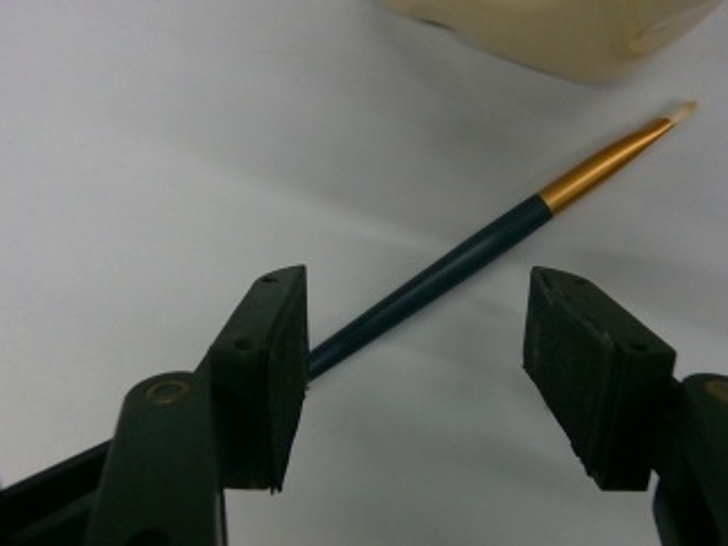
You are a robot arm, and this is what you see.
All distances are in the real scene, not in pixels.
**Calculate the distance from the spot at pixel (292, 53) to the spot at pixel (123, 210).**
Roughly 5.9 cm.

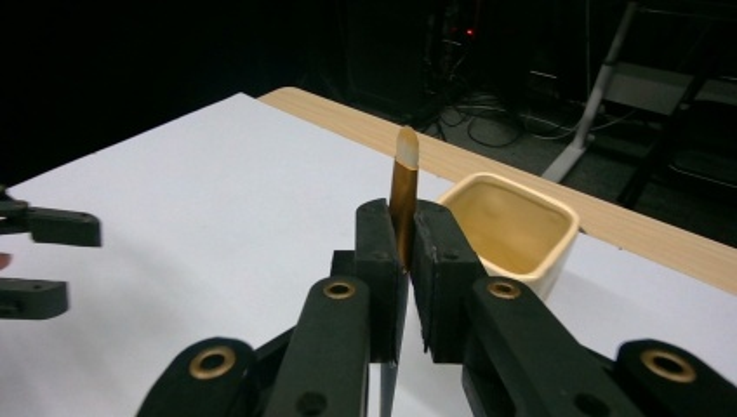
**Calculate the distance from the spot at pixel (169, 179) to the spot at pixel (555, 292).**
Roughly 44.5 cm.

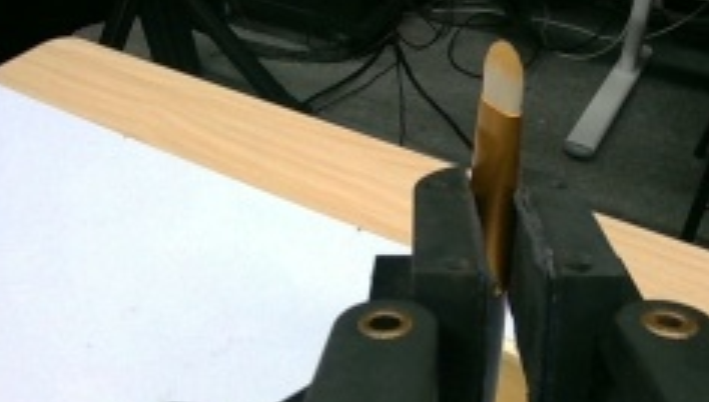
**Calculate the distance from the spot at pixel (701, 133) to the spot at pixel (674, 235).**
Roughly 35.8 cm.

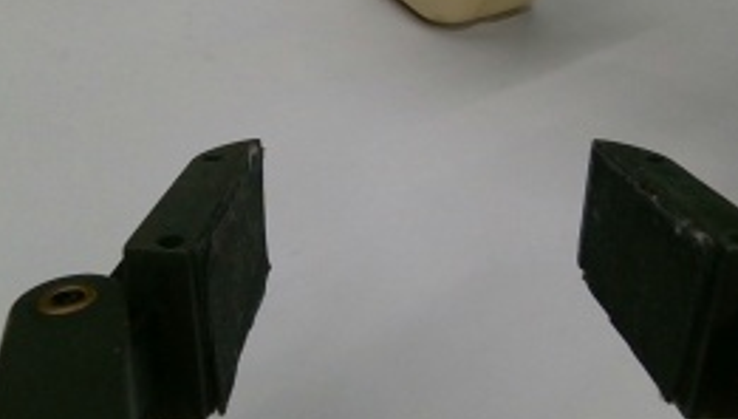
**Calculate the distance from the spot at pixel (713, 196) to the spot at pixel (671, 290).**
Roughly 1.5 cm.

